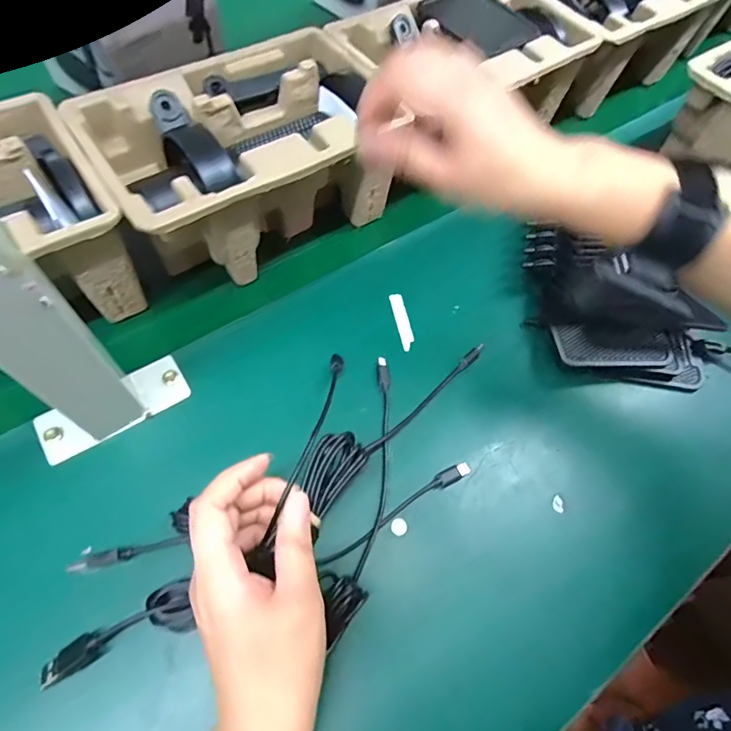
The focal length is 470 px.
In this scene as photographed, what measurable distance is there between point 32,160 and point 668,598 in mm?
579

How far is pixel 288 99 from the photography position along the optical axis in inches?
15.45

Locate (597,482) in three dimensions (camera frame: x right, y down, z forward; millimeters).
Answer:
(205, 104, 413)

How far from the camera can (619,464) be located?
40.8 centimetres

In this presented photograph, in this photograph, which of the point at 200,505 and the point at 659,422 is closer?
the point at 200,505

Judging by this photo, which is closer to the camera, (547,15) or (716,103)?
(716,103)

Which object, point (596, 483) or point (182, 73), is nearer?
point (182, 73)

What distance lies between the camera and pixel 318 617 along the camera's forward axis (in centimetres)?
22.6

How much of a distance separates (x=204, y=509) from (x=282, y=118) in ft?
1.085

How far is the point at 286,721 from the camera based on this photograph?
20.0cm

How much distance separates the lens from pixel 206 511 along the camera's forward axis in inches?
9.01

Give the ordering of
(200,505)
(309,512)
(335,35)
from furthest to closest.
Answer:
(335,35)
(309,512)
(200,505)

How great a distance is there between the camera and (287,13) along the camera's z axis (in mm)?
648

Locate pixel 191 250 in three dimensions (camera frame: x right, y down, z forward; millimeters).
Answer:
(-143, -94, 384)

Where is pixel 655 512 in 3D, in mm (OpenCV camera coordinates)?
(242, 123, 391)

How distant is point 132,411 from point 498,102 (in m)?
0.303

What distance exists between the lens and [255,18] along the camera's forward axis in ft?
2.143

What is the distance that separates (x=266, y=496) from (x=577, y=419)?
295 millimetres

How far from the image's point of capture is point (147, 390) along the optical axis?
0.342m

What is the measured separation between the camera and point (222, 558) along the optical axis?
221 mm

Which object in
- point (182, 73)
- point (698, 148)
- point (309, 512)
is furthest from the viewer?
point (698, 148)

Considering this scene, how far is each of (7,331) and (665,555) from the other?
1.552 ft

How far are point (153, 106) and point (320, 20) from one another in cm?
42.4
